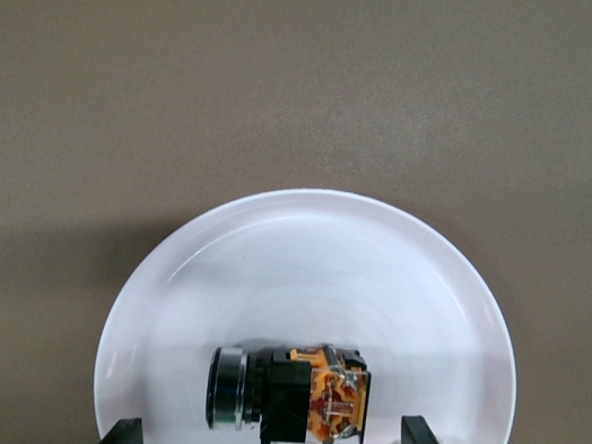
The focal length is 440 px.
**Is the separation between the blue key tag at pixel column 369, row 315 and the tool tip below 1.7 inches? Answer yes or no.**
no blue key tag in this image

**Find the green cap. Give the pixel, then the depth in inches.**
not in the image

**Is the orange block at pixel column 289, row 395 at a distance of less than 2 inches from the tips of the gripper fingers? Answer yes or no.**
yes

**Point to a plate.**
column 310, row 253

